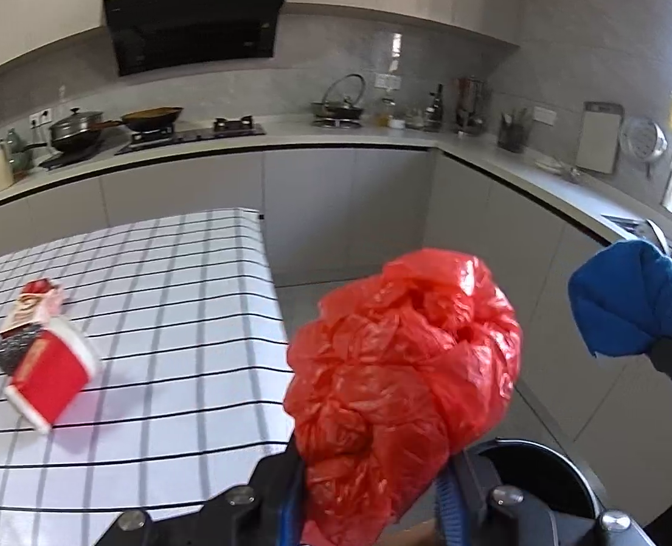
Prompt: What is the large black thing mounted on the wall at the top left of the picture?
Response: a range hood

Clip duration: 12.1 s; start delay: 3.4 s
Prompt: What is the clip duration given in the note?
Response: The clip duration is 12.1 s.

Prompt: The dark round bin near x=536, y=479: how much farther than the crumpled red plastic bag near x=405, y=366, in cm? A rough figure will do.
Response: 35 cm

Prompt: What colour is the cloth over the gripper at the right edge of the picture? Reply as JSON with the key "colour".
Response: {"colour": "blue"}

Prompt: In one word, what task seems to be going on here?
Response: Cleaning

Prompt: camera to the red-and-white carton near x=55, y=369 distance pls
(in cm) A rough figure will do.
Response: 22 cm

